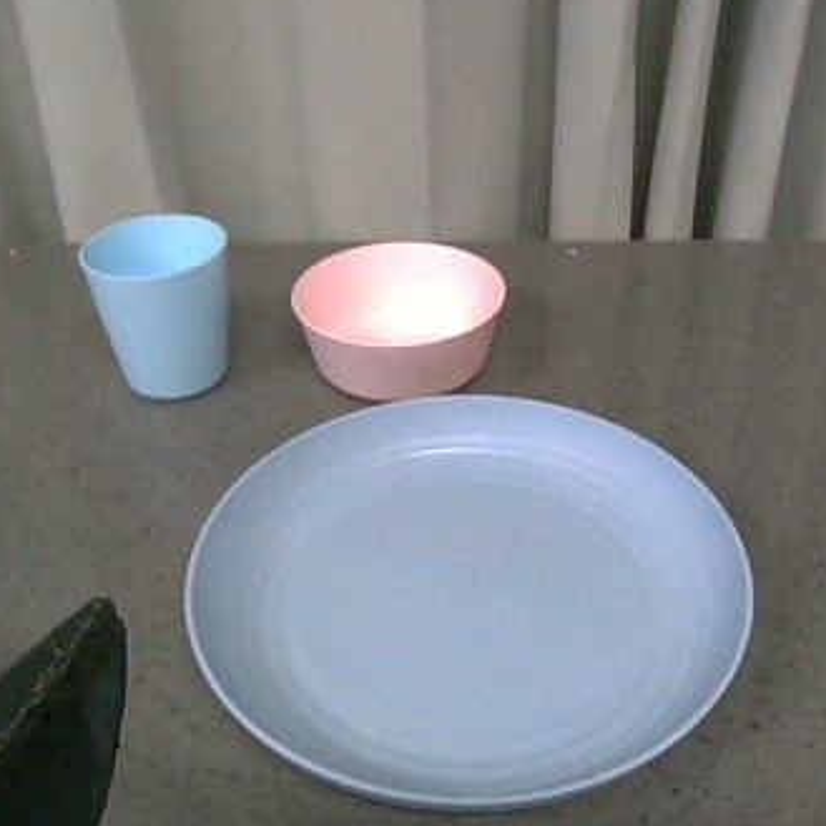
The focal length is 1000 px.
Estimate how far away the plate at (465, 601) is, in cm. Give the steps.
Actual size ≈ 21.3 cm
Edges: (184, 603), (751, 603)
Size in pixels = 751 - 184 = 567 px
Depth = focal length * actual size / size in pixels = 1000 * 21.3 / 567 = 37.6 cm
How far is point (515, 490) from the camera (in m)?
0.463
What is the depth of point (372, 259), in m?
0.603
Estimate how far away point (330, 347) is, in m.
0.525
